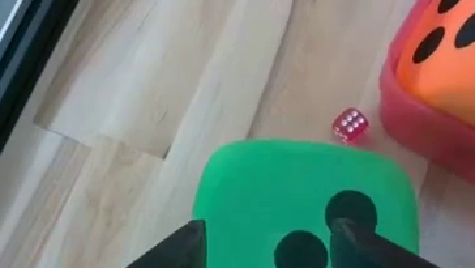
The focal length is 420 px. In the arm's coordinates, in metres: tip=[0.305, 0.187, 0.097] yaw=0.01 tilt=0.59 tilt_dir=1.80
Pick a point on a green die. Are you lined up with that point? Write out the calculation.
Green die: at (279, 184)
Where the gripper would land: (277, 239)
Offset right in the image ≈ 0.001 m
Offset up in the image ≈ 0.018 m
Image right, in the arm's axes = (cos(yaw), sin(yaw)) = (cos(0.01), sin(0.01)) = (1.000, 0.010)
Image up, in the arm's axes = (-sin(yaw), cos(yaw)) = (-0.010, 1.000)
Move = offset right * image right + offset up * image up = 0.001 * (1.000, 0.010) + 0.018 * (-0.010, 1.000) = (0.001, 0.018) m
New position = tip + move = (0.305, 0.187) + (0.001, 0.018) = (0.306, 0.205) m
Distance to move = sqrt(0.001^2 + 0.018^2) = 0.018 m
Lined up (within 0.02 m)? 0.018 < 0.02, so yes
